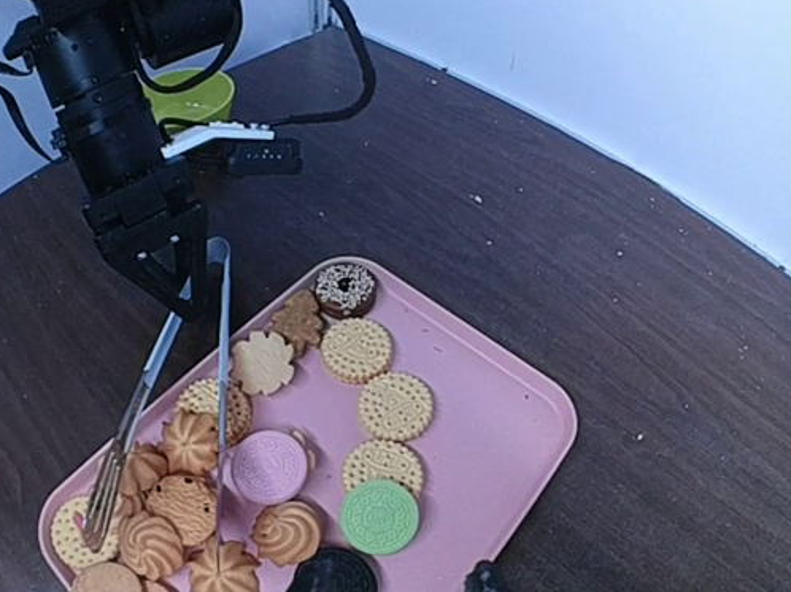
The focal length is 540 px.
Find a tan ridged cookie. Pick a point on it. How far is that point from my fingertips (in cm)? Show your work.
Where the fingertips would meet: at (399, 584), depth ≈ 9.2 cm
Tan ridged cookie: at (356, 346), depth ≈ 35.7 cm
Ahead = object depth - fingertip depth = 35.7 - 9.2 = 26.5 cm
Right of the fingertips ≈ -2.4 cm
Down from the fingertips ≈ -2.1 cm
Straight-line distance = sqrt(ahead^2 + right^2 + down^2) = sqrt(26.5^2 + (-2.4)^2 + (-2.1)^2) = 26.7 cm
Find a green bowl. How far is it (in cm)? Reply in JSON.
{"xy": [218, 89], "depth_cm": 50.1}
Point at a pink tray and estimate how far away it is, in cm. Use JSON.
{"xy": [494, 446], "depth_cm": 33.0}
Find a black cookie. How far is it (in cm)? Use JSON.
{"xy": [356, 581], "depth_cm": 26.2}
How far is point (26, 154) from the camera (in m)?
0.486
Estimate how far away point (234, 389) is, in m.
0.330
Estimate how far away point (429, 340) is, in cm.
37.7
